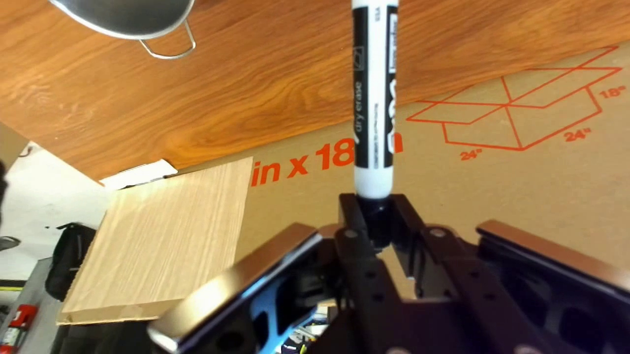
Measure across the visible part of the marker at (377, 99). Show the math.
Actual size ≈ 1.6 cm
Edges: (354, 99), (394, 99)
Size in the image = 394 − 354 = 40 px
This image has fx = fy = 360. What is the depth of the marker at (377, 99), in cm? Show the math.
Depth = focal length × actual size ÷ size in the image = 360 × 1.6 ÷ 40 = 14.4 cm
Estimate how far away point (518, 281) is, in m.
0.12
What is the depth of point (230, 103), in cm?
34.1
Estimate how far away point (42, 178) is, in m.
1.91
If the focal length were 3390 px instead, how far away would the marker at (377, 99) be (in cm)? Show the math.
Depth = focal length × actual size ÷ size in the image = 3390 × 1.6 ÷ 40 = 135.6 cm
